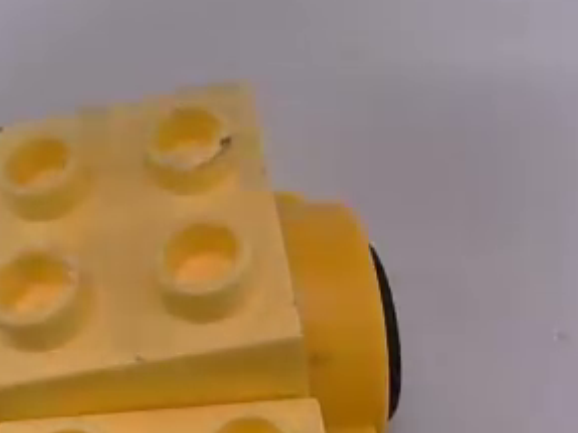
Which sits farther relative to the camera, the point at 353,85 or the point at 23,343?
the point at 353,85

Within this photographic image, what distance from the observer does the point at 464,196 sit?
0.499ft

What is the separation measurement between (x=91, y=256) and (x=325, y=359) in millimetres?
31

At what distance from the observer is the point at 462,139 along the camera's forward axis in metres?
0.163

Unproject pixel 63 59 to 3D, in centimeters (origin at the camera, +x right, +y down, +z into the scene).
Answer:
(-5.3, -3.7, 18.0)

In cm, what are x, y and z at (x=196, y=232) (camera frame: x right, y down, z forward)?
(-0.9, 0.2, 7.8)

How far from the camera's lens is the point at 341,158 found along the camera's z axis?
159mm

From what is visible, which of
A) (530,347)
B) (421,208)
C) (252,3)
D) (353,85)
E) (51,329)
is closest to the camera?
(51,329)

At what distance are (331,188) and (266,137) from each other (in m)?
0.019

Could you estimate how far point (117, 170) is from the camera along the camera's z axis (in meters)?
0.083

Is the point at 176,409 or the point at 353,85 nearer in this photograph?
the point at 176,409

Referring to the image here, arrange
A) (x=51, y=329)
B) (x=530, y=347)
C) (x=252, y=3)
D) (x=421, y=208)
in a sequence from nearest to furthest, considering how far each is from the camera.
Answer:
(x=51, y=329) → (x=530, y=347) → (x=421, y=208) → (x=252, y=3)

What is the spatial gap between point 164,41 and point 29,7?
4.0 cm

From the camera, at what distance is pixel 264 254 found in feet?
0.255

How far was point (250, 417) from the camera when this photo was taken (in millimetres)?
72

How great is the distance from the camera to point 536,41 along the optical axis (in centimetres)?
18.6

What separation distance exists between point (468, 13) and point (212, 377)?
14.3 cm

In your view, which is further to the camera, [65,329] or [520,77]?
[520,77]

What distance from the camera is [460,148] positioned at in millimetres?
161

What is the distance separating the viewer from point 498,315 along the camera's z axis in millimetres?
134

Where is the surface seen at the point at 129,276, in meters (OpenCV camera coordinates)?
(-0.016, 0.006, 0.077)
